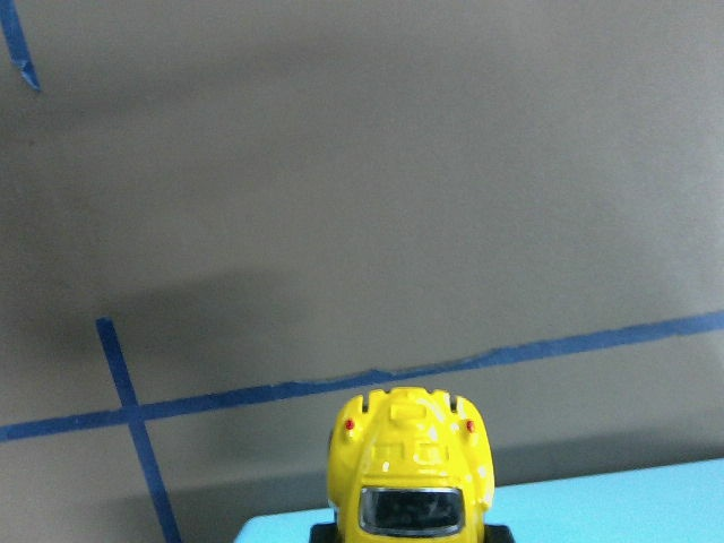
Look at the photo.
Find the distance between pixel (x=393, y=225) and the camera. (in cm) About 26.3 cm from the camera.
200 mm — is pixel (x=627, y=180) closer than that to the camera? no
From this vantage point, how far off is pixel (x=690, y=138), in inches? Approximately 9.6 in.
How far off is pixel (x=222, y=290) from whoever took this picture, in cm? Approximately 27.6 cm.
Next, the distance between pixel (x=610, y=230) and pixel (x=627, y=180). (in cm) I'd say 2.5 cm.
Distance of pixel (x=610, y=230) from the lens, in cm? 25.6 cm, roughly.
